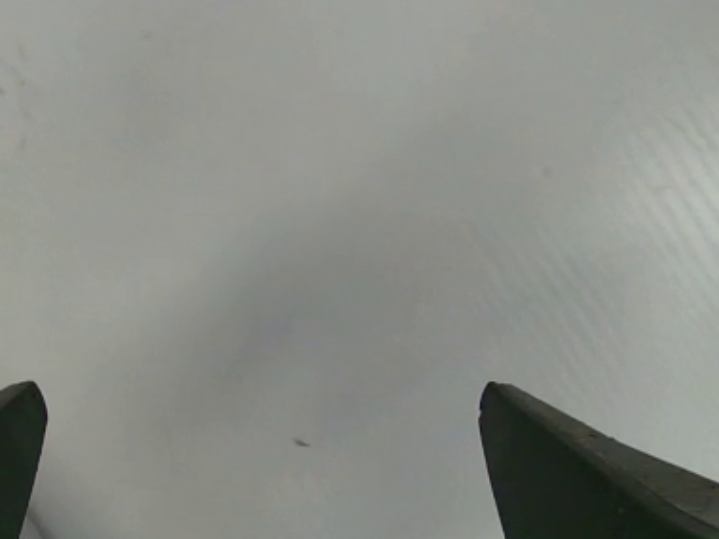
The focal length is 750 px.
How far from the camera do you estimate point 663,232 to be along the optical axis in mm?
255

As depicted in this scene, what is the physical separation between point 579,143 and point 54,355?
23.1cm

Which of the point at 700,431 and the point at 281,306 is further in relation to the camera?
the point at 281,306

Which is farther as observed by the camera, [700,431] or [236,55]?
[236,55]

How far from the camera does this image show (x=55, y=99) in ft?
1.017

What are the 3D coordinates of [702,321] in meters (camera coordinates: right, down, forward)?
(0.110, 0.017, 0.254)

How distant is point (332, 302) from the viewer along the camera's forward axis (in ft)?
0.932

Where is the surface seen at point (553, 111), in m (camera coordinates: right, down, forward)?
(0.063, -0.052, 0.261)

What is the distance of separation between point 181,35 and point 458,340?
6.29 inches

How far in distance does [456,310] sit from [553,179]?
0.180 ft

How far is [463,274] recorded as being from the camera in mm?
271

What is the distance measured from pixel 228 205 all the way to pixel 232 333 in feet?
0.166

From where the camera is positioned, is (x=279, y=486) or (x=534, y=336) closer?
(x=534, y=336)

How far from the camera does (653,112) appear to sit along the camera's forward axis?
253mm

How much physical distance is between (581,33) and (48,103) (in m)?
0.212

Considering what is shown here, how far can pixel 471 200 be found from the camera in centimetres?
26.9

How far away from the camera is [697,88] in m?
0.250

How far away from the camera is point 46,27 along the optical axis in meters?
0.309

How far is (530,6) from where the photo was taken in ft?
0.855

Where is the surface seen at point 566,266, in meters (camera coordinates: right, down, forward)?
(0.069, -0.001, 0.263)
